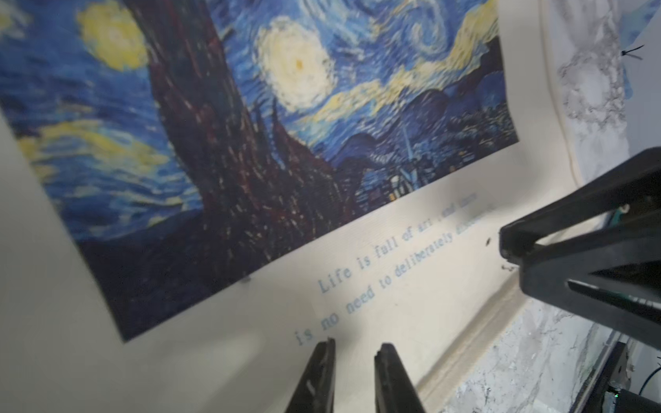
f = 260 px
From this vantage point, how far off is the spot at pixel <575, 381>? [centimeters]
approx. 29.8 centimeters
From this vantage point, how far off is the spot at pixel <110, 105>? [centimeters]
approx. 7.5 centimeters
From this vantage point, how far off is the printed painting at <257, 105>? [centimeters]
approx. 9.3 centimeters
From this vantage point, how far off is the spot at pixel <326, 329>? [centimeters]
approx. 11.1 centimeters
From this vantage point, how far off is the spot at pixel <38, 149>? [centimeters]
approx. 6.9 centimeters
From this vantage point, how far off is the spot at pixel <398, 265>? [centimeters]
approx. 12.4 centimeters
